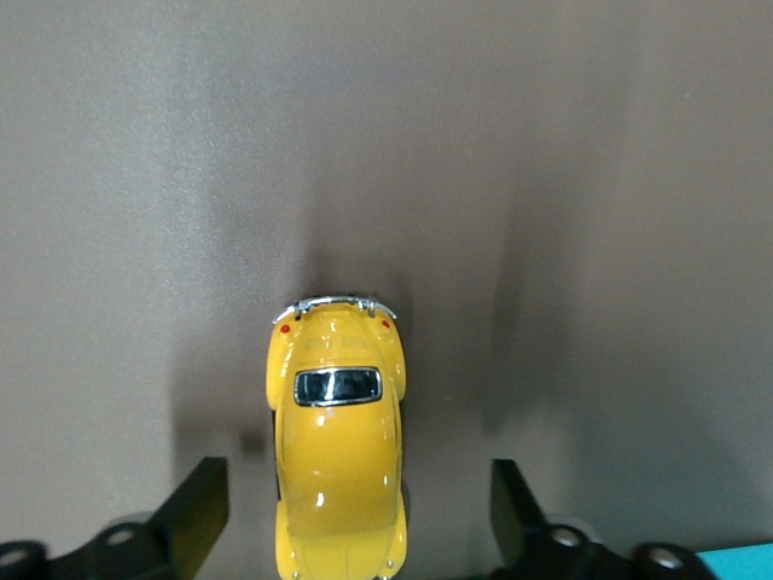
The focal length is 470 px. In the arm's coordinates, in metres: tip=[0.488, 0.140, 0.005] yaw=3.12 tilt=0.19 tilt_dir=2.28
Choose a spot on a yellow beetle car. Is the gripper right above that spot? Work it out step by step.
Yellow beetle car: pixel (339, 448)
Spot straight below the gripper: (360, 472)
Error right in the picture ≈ -0.007 m
Error up in the picture ≈ 0.024 m
Picture right, in the arm's axes = (cos(yaw), sin(yaw)) = (cos(3.12), sin(3.12)) = (-1.000, 0.022)
Picture up, in the arm's axes = (-sin(yaw), cos(yaw)) = (-0.022, -1.000)
Move = error right · picture right + error up · picture up = -0.007 · (-1.000, 0.022) + 0.024 · (-0.022, -1.000) = (0.006, -0.024) m
New position = tip + move = (0.488, 0.140) + (0.006, -0.024) = (0.494, 0.116) m
Distance to move = √(0.006² + (-0.024)²) = 0.025 m
Lined up (within 0.02 m)? 0.025 ≥ 0.02, so no
